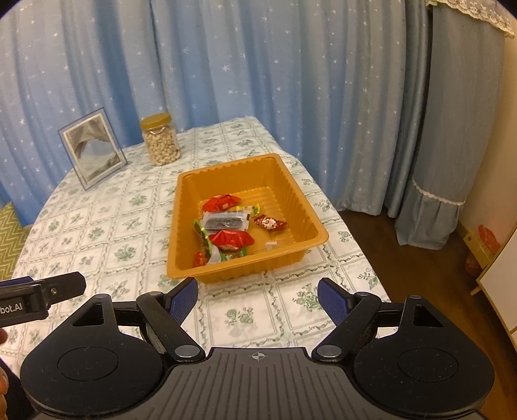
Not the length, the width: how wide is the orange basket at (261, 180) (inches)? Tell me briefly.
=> The orange basket at (261, 180) is roughly 8.4in across.
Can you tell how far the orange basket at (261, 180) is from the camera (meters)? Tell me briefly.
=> Measured from the camera, the orange basket at (261, 180) is 0.508m away.
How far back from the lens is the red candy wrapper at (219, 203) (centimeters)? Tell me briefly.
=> The z-distance from the camera to the red candy wrapper at (219, 203) is 45.7cm.
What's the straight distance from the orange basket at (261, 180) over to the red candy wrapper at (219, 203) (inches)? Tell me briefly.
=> The orange basket at (261, 180) and the red candy wrapper at (219, 203) are 4.3in apart.
